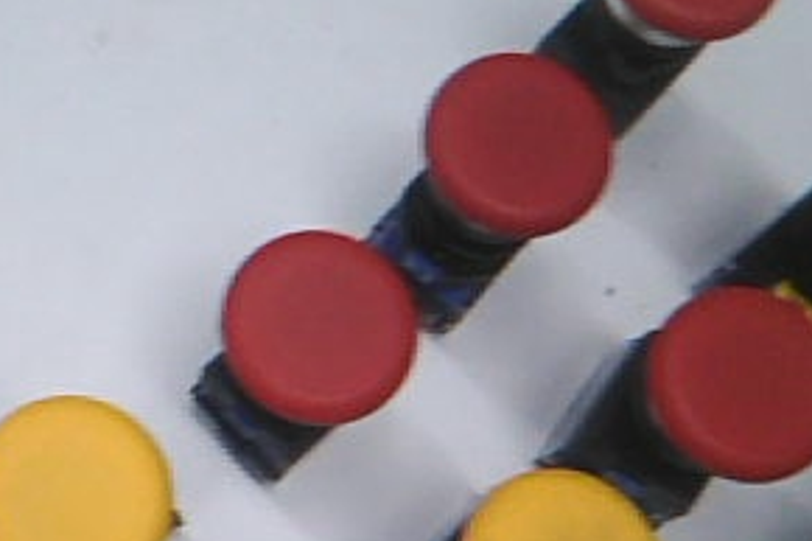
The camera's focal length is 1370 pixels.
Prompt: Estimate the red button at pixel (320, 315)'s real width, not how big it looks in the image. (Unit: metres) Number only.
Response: 0.04

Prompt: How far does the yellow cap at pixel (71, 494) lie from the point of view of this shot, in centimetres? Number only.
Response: 25

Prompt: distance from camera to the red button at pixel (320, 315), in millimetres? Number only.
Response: 261

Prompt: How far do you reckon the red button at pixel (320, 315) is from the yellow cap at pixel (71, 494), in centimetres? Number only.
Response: 6

